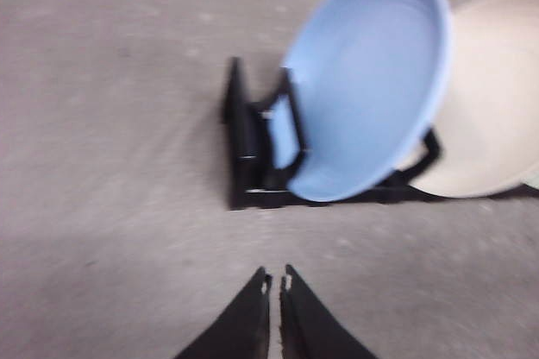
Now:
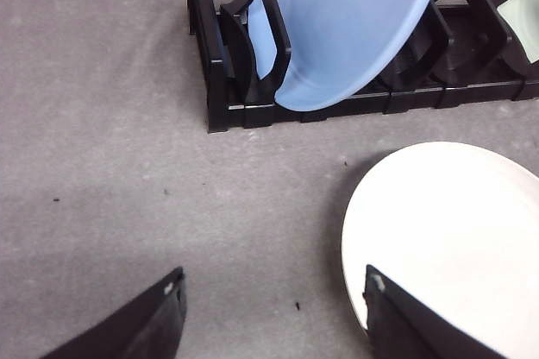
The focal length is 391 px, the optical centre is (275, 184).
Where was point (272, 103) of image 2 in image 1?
[288, 189]
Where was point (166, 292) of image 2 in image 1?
on the gripper
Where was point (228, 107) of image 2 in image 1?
[250, 190]
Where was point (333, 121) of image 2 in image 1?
[337, 207]
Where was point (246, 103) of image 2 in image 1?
[265, 188]
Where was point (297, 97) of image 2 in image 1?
[311, 187]
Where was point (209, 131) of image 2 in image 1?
[229, 209]
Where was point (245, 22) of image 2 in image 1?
[267, 118]
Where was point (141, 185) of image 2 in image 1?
[167, 254]
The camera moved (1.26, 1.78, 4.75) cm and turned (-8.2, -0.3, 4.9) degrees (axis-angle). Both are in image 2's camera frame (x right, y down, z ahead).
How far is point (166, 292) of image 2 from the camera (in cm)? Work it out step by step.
In image 1: it moves with the camera, so can't triangulate
Estimated depth ≈ 10.4 cm
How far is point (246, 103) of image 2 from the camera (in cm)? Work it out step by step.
In image 1: (265, 188)
Lens distortion: small
Corrected for the turn = (265, 188) rotated by (8.2, 0.3, -4.9) degrees = (265, 133)
Parallax in y = 133 - 103 = 30 px
Pixels from centre = 133 - 184 = -51 px
Depth = (focal length * move down - pixels from centre * move ahead) / parallax = (391 * 1.78 - (-51) * 4.75) / 30 = (695.98 - (-242.25)) / 30 = 938.23 / 30 = 31.3 cm
